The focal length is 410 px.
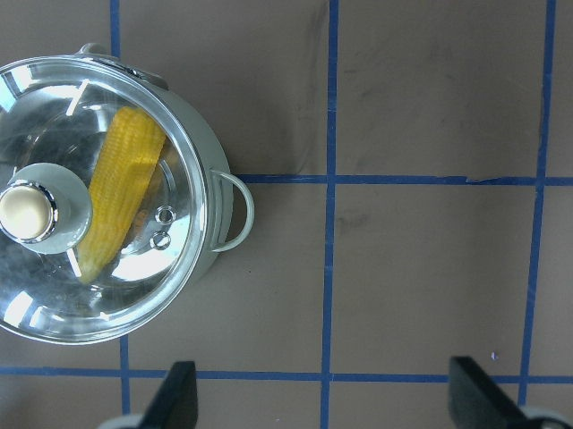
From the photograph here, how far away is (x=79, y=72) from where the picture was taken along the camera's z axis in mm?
341

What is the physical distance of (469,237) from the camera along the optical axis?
475 mm

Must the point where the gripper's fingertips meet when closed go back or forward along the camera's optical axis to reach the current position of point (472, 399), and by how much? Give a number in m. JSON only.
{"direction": "back", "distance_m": 0.033}

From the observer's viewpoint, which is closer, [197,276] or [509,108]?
[197,276]

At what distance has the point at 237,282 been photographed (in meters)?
0.487

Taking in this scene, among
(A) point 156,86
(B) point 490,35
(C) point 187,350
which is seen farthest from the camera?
(C) point 187,350

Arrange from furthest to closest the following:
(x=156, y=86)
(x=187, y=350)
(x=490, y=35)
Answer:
1. (x=187, y=350)
2. (x=490, y=35)
3. (x=156, y=86)

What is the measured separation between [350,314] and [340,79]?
0.888 feet

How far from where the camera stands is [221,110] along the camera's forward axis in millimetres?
465

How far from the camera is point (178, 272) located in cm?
35.6

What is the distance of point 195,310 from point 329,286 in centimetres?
16.2

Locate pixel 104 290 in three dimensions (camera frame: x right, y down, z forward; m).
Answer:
(-0.178, 0.075, 0.393)

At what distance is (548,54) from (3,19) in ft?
1.991

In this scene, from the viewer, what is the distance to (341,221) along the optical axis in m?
0.476

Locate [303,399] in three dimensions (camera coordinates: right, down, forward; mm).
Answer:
(15, 229, 501)

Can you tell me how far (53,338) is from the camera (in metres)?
0.361

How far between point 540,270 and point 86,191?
1.577ft

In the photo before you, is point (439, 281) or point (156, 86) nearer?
point (156, 86)

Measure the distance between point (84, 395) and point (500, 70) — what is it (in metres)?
0.620

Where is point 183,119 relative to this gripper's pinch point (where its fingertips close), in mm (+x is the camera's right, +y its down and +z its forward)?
(-102, -138, 188)

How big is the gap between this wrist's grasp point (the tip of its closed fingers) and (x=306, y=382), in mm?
370

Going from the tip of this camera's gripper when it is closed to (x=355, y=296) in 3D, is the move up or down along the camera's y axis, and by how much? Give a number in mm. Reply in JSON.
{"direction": "down", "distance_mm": 39}

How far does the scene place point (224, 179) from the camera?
377 millimetres

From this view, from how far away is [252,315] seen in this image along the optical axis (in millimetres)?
491

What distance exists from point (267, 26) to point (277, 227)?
8.82 inches

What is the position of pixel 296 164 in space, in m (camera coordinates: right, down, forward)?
(0.005, -0.053, 0.471)

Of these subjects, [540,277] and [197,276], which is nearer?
[197,276]
